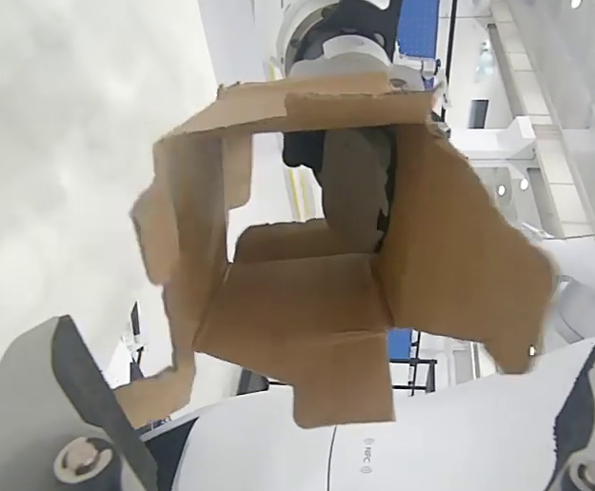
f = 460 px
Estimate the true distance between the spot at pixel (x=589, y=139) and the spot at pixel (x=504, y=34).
The actual distance between the spot at pixel (x=589, y=139) and the spot at pixel (x=504, y=34) is close to 218.1 cm.
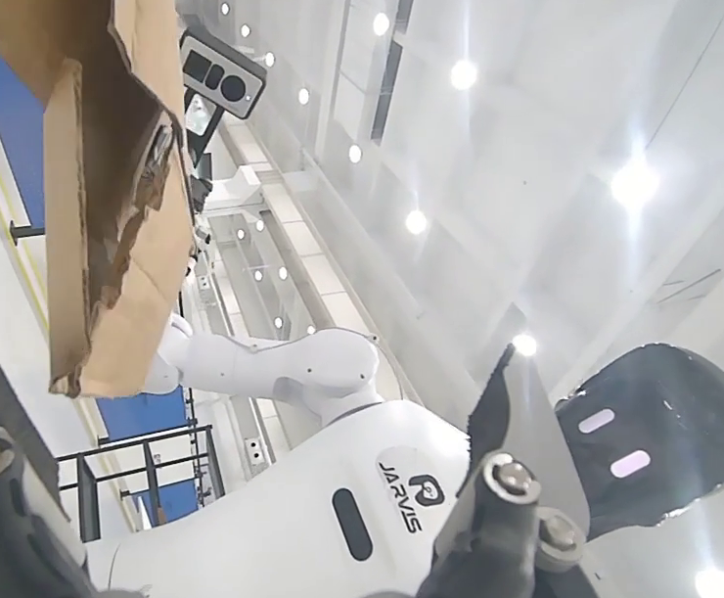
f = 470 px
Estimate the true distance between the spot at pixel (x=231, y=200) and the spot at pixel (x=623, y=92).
The actual distance between the spot at pixel (x=231, y=200) and the spot at pixel (x=623, y=92) is close to 455.6 cm.
